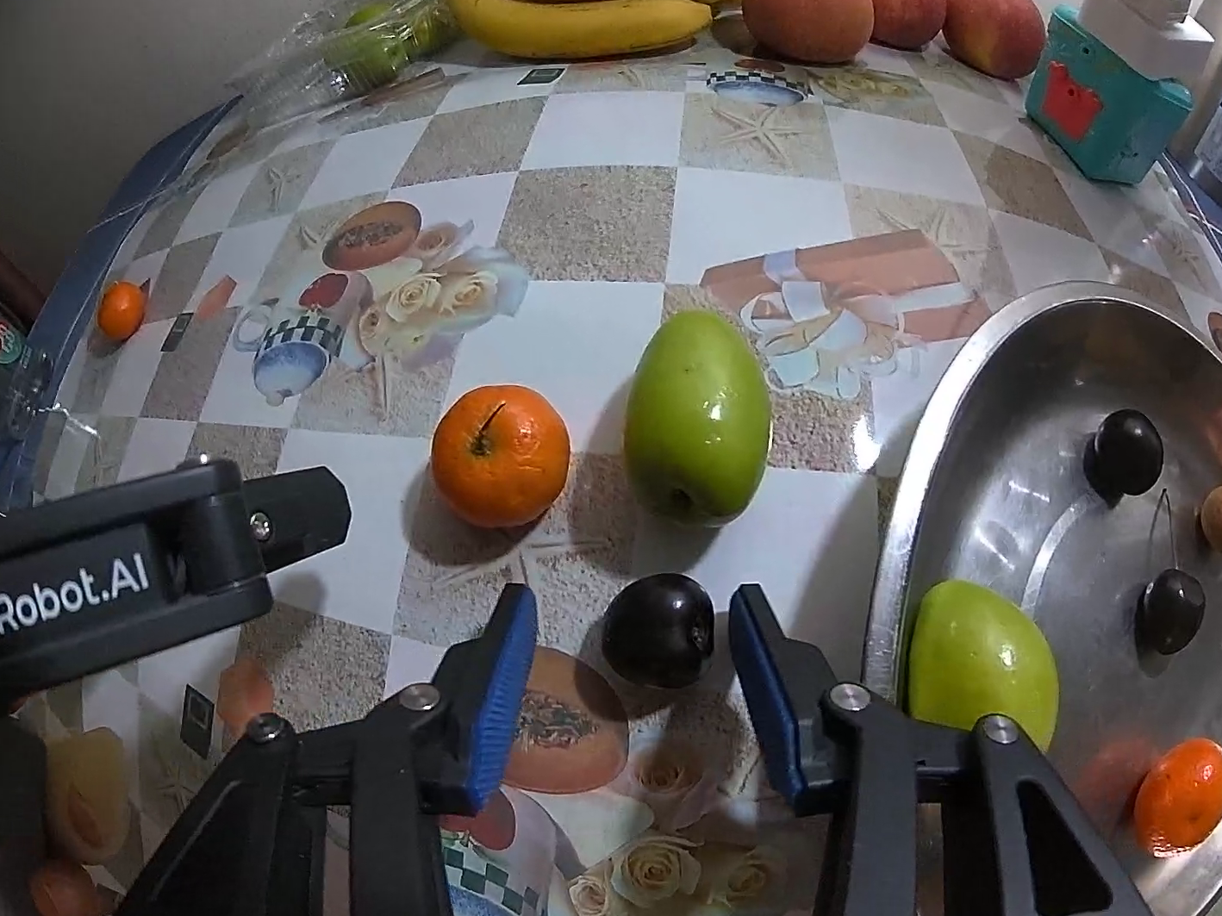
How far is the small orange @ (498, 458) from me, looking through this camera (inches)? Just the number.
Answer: 4.8
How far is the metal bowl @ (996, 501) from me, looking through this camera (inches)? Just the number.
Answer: 5.1
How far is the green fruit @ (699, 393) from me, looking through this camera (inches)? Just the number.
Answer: 4.5
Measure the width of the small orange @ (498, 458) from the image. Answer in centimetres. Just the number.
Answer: 3.5
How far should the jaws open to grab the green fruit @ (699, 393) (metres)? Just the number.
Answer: 0.033
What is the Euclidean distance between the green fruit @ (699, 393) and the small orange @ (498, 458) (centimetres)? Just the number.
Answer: 4.9
